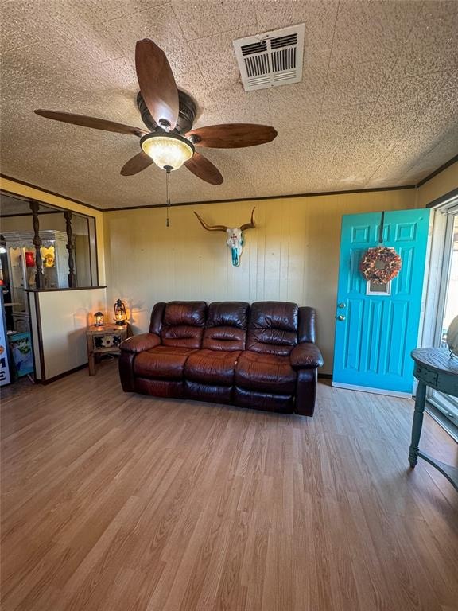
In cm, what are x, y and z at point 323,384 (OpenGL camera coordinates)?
(123, -103, -310)

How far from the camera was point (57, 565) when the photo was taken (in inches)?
44.6

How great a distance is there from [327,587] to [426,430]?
5.70 feet

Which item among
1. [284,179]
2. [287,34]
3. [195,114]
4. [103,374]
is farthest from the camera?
[103,374]

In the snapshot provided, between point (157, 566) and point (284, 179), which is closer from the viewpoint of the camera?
point (157, 566)

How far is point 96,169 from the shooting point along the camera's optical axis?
2498mm

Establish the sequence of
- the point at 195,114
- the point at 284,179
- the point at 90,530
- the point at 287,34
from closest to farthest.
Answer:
1. the point at 287,34
2. the point at 90,530
3. the point at 195,114
4. the point at 284,179

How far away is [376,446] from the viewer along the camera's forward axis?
1.92 metres

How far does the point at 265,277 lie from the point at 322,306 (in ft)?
2.87

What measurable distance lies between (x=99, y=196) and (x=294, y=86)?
2951mm

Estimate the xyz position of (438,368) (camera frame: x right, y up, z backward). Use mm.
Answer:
(1259, -380, -1432)

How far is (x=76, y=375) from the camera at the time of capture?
11.0 feet

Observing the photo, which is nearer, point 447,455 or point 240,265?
point 447,455

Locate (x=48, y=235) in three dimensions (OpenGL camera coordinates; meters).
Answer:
(-3.01, 1.17, -3.96)

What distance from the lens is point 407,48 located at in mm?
1142

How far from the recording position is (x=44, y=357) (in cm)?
301

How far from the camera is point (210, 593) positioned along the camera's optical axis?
1.03m

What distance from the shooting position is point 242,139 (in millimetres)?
1428

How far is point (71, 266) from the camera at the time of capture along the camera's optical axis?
3.54 meters

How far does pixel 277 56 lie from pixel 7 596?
9.09 ft

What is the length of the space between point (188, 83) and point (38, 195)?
2.72m

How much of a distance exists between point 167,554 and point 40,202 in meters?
3.83

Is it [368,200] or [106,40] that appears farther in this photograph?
[368,200]
